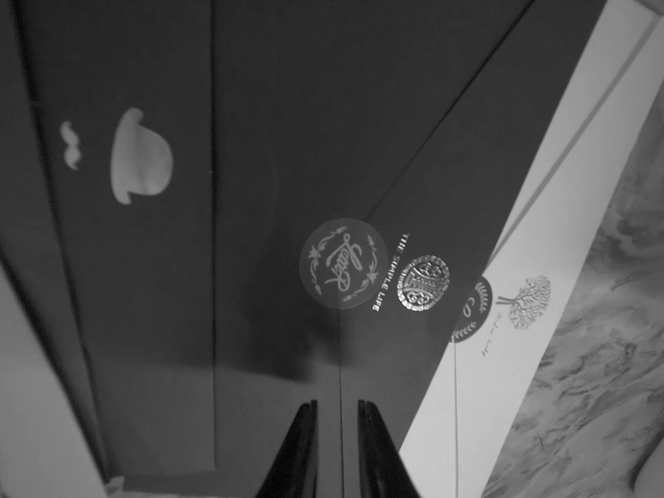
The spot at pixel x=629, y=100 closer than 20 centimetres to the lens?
Yep

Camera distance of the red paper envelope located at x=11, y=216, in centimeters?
Maybe 7.5 centimetres.

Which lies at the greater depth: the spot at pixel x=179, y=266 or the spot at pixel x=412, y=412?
The spot at pixel x=412, y=412 is further away.

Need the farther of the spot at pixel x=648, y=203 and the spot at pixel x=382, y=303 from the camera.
Looks like the spot at pixel x=648, y=203.

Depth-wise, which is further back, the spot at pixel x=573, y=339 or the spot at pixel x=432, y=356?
Probably the spot at pixel x=573, y=339.

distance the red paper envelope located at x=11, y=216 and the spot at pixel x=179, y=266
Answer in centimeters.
It's about 4.0 centimetres.

